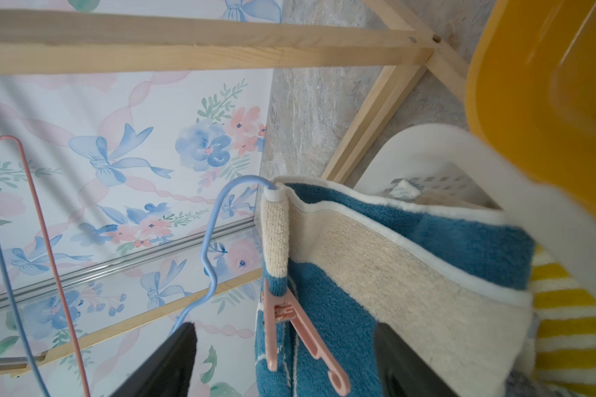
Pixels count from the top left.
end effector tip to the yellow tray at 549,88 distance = 7.8 inches
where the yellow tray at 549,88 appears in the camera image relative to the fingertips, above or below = above
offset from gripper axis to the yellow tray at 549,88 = right 6.1 inches; up 3.3 inches
